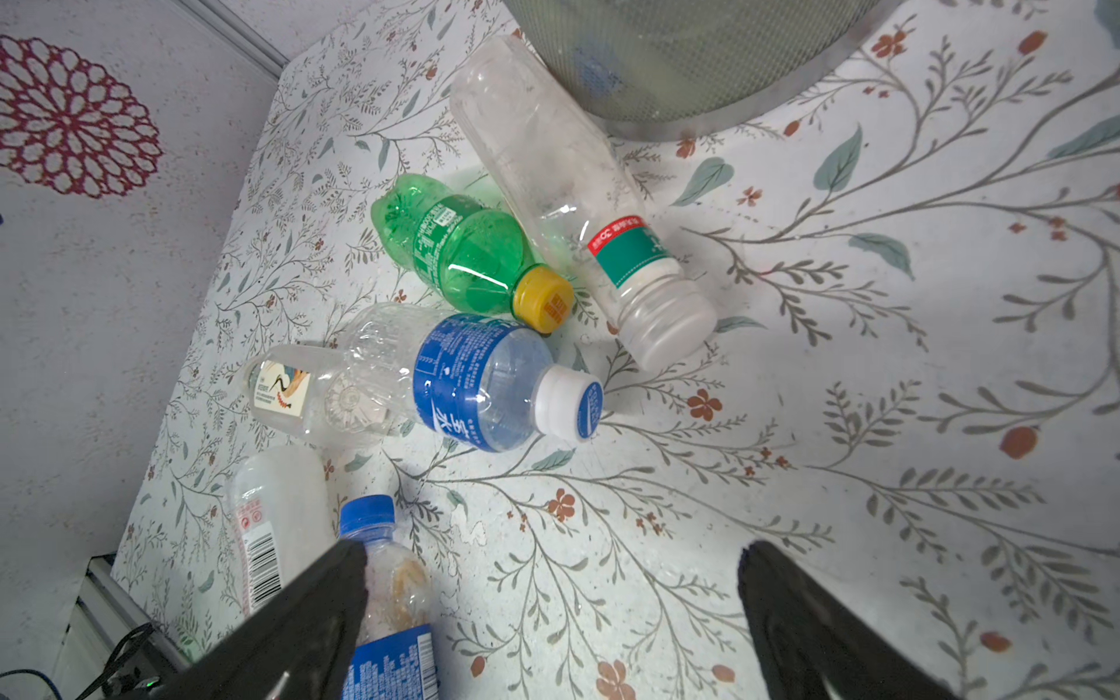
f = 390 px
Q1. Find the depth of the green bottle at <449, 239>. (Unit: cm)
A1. 21.4 cm

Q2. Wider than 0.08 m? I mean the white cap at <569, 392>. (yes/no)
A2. no

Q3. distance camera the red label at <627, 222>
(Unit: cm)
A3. 17.8 cm

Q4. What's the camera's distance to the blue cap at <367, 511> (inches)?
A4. 9.1 in

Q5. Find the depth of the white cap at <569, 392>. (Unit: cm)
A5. 17.2 cm

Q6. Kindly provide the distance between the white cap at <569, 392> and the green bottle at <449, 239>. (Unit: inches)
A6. 4.2 in

